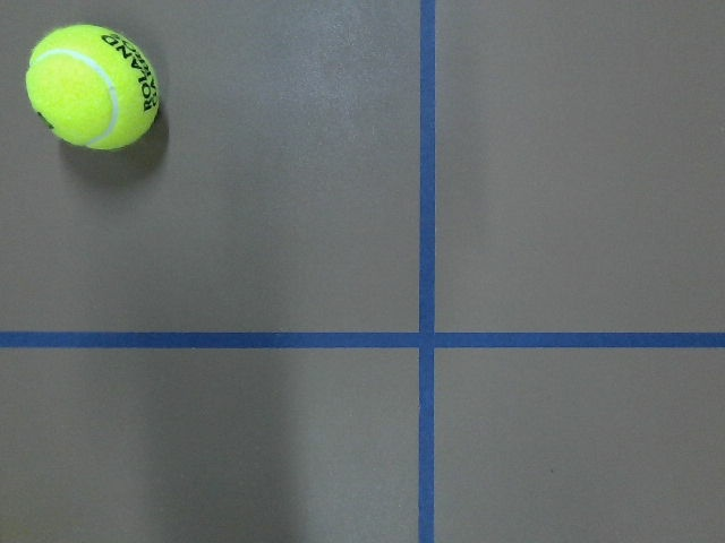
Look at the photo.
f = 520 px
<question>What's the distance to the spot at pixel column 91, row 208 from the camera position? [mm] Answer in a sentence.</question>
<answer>The spot at pixel column 91, row 208 has a depth from the camera of 334mm.</answer>
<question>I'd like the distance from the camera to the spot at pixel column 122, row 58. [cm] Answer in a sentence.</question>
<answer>Seen from the camera, the spot at pixel column 122, row 58 lies at a depth of 28.3cm.</answer>
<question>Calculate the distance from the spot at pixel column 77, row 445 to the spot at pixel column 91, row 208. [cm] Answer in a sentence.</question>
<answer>The real-world distance between the spot at pixel column 77, row 445 and the spot at pixel column 91, row 208 is approximately 14.9cm.</answer>
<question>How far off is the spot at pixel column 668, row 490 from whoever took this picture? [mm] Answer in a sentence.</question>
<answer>The spot at pixel column 668, row 490 sits 342mm from the camera.</answer>
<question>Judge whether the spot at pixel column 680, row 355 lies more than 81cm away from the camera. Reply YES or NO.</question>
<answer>NO.</answer>
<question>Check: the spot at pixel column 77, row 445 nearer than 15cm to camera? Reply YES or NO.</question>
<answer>NO.</answer>
